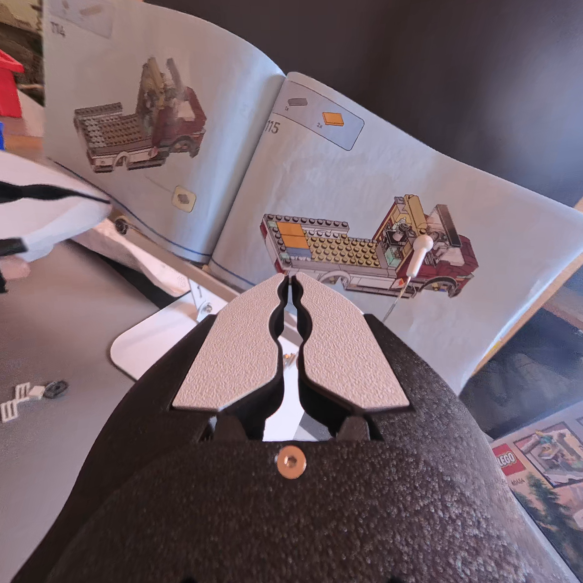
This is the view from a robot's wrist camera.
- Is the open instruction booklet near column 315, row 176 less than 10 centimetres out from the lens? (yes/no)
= no
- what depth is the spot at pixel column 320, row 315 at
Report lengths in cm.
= 9.6
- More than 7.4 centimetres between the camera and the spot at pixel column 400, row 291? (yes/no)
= yes
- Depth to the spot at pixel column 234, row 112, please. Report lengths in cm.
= 14.1
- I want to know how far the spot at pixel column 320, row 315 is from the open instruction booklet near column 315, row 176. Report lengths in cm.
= 9.2
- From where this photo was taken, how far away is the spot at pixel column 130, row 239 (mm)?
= 184
